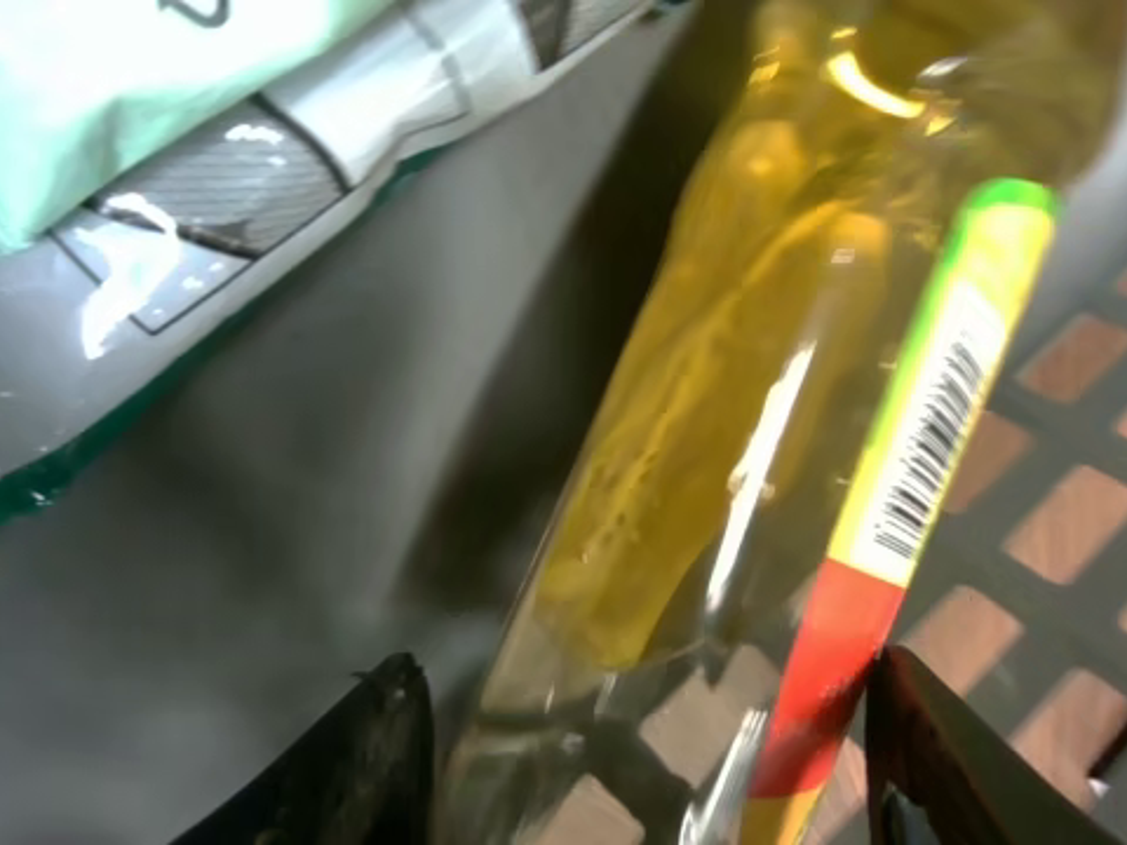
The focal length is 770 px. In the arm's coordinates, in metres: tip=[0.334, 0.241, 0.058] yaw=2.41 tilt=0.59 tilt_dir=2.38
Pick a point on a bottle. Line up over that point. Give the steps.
Bottle: pixel (851, 308)
Where the gripper would land: (660, 693)
Error right in the picture ≈ 0.020 m
Error up in the picture ≈ 0.048 m
Picture right, in the arm's axes = (cos(yaw), sin(yaw)) = (cos(2.41), sin(2.41)) = (-0.744, 0.668)
Picture up, in the arm's axes = (-sin(yaw), cos(yaw)) = (-0.668, -0.744)
Move = error right × picture right + error up × picture up = 0.020 × (-0.744, 0.668) + 0.048 × (-0.668, -0.744) = (-0.047, -0.022) m
New position = tip + move = (0.334, 0.241) + (-0.047, -0.022) = (0.287, 0.219) m
Length of the move = √((-0.047)² + (-0.022)²) = 0.052 m
Lined up before moving (within 0.02 m)? 0.052 ≥ 0.02, so no
